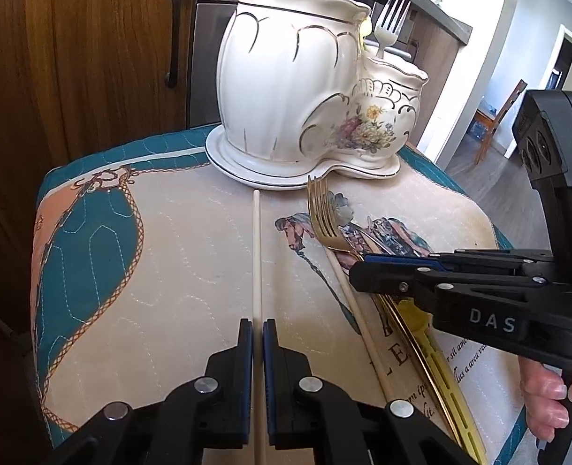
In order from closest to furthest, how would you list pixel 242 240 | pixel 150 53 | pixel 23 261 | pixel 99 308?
pixel 99 308
pixel 242 240
pixel 150 53
pixel 23 261

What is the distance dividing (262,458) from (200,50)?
44.6 centimetres

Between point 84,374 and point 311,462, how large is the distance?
116 mm

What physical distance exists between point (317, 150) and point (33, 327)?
0.716 ft

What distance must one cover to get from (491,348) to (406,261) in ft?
0.373

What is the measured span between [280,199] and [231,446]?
0.180m

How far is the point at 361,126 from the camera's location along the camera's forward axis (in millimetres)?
201

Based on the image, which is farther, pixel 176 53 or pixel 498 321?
pixel 176 53

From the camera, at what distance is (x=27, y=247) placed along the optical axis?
0.324 m

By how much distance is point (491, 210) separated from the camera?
59.13 inches

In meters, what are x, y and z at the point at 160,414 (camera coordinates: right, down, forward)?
(-0.031, 0.046, 0.058)

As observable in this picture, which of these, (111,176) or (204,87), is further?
(204,87)

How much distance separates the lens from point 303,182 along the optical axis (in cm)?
20.4

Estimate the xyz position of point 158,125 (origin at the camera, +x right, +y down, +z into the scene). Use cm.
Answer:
(-18.5, -16.5, 38.2)

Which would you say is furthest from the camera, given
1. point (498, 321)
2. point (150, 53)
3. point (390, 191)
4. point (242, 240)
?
point (150, 53)

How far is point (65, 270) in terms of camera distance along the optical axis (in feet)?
0.432

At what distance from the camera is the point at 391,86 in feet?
0.604

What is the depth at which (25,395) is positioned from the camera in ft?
1.079

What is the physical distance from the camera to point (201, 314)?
14.2 centimetres

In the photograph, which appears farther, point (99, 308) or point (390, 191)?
point (390, 191)

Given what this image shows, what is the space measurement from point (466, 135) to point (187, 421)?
3.270 metres

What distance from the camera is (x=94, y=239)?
0.151 metres

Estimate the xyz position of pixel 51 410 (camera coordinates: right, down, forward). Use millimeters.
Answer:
(-109, 82, 82)
